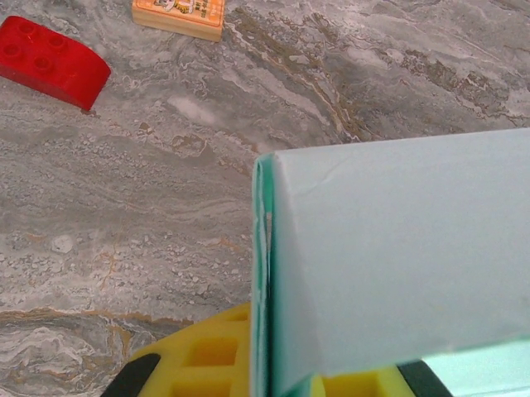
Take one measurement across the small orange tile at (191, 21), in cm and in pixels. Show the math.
Physical size ≈ 6.1 cm
Edges: (134, 21), (223, 21)
Apparent size = 223 − 134 = 89 px
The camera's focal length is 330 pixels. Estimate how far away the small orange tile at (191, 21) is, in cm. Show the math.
Distance from the camera = focal length × physical size ÷ apparent size = 330 × 6.1 ÷ 89 = 22.6 cm
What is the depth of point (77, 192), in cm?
19.0
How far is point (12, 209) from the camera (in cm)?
17.9
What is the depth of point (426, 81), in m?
0.29
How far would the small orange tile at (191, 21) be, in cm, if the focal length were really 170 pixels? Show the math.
Distance from the camera = focal length × physical size ÷ apparent size = 170 × 6.1 ÷ 89 = 11.7 cm
